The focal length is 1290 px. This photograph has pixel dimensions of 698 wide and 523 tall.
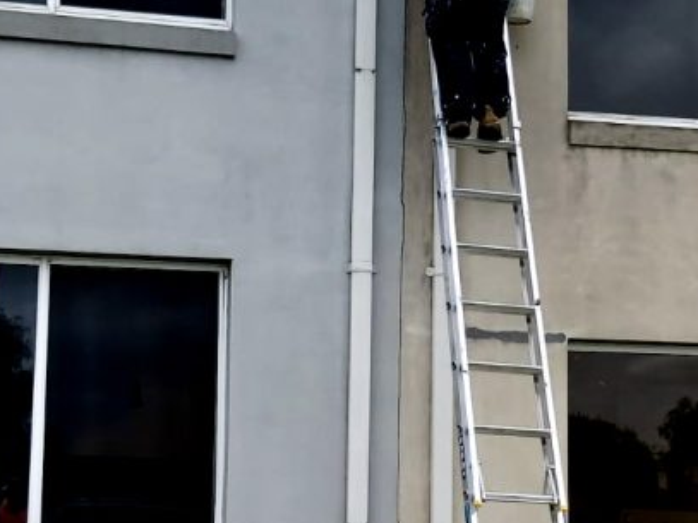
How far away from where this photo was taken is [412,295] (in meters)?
6.99

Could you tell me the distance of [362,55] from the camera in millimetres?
7091

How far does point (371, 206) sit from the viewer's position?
22.8 ft

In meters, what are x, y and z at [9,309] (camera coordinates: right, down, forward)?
(-1.76, 0.25, 6.72)

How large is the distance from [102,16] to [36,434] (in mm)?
2272

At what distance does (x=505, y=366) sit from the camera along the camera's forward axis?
6.34 metres

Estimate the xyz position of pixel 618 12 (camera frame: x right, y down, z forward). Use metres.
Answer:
(1.63, -1.51, 7.91)

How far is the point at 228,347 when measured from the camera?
6.81m

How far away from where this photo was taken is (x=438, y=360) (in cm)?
688

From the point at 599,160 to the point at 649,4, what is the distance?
3.89 feet

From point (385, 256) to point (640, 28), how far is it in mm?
2308

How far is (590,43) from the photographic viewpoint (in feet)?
25.7

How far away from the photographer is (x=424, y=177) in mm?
7137

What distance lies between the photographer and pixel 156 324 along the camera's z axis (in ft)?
22.6

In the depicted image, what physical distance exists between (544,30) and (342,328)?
2159 mm

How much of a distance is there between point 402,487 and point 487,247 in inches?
53.8

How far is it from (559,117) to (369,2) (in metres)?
1.28

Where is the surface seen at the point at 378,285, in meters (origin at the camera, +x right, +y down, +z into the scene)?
(0.16, 0.13, 6.96)
